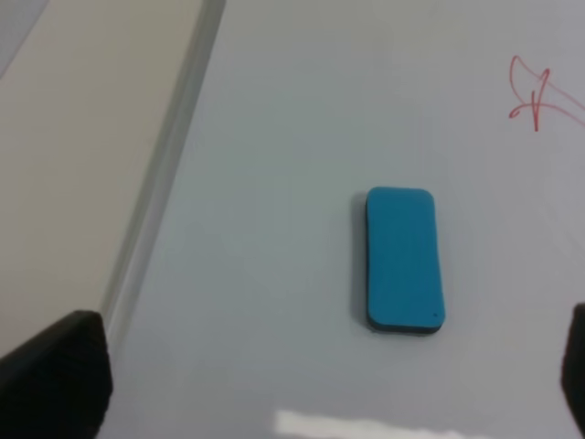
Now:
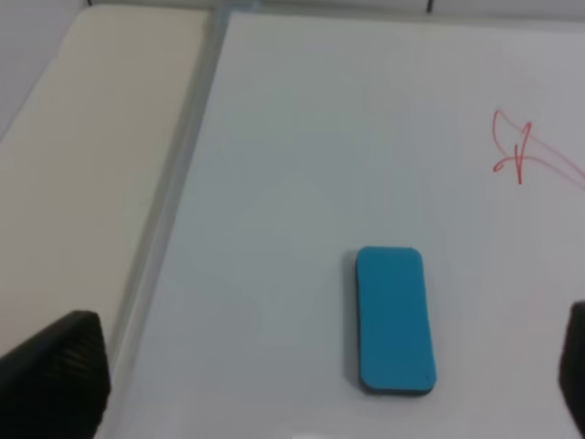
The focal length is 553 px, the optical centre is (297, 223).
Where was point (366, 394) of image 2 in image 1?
[372, 331]
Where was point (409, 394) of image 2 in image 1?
[416, 332]
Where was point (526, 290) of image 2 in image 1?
[539, 235]
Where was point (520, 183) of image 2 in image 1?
[536, 130]
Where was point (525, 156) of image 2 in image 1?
[542, 103]
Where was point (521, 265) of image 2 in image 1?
[535, 210]
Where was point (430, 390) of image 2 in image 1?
[438, 328]
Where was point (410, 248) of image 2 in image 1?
[422, 190]
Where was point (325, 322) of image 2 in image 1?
[333, 261]
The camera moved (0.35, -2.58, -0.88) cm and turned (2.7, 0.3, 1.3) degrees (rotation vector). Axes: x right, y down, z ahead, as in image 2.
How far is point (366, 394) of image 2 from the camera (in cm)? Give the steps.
Match in image 1: (372, 331)
Lens distortion: small
Without the rotation = (372, 331) rotated by (-2.7, -0.3, -1.3) degrees = (373, 357)
Shift in y = 357 - 394 = -37 px
Pixels from centre = 357 - 223 = 134 px
Depth = (focal length · move down - pixels from centre · move ahead) / shift = (553 · (-2.58) - 134 · (-0.88)) / (-37) = (-1426.74 - (-117.92)) / (-37) = -1308.82 / (-37) = 35.4 cm
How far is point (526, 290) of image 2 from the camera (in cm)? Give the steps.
Match in image 1: (539, 235)
Lens distortion: small
Without the rotation = (539, 235) rotated by (-2.7, -0.3, -1.3) degrees = (537, 256)
Shift in y = 256 - 290 = -34 px
Pixels from centre = 256 - 223 = 33 px
Depth = (focal length · move down - pixels from centre · move ahead) / shift = (553 · (-2.58) - 33 · (-0.88)) / (-34) = (-1426.74 - (-29.04)) / (-34) = -1397.7 / (-34) = 41.1 cm
